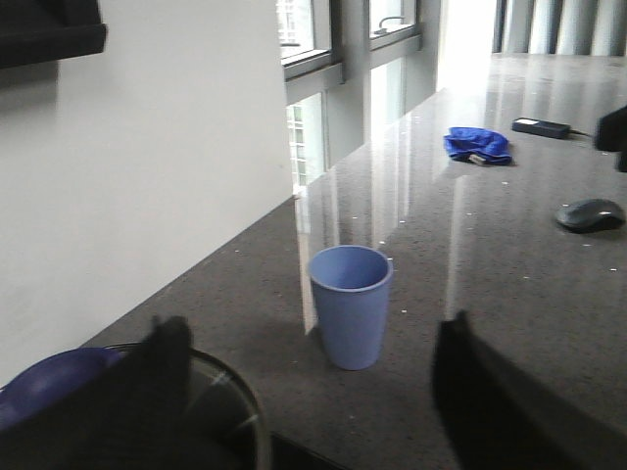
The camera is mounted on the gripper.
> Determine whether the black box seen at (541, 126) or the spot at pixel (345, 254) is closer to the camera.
Of the two, the black box seen at (541, 126) and the spot at pixel (345, 254), the one nearest the camera is the spot at pixel (345, 254).
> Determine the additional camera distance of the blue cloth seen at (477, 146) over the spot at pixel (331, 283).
Seen from the camera, the blue cloth seen at (477, 146) lies further off than the spot at pixel (331, 283) by about 0.521 metres.
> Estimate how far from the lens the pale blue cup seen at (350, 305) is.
The pale blue cup seen at (350, 305) is at a depth of 0.431 metres.
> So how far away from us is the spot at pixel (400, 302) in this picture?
The spot at pixel (400, 302) lies at roughly 0.583 metres from the camera.
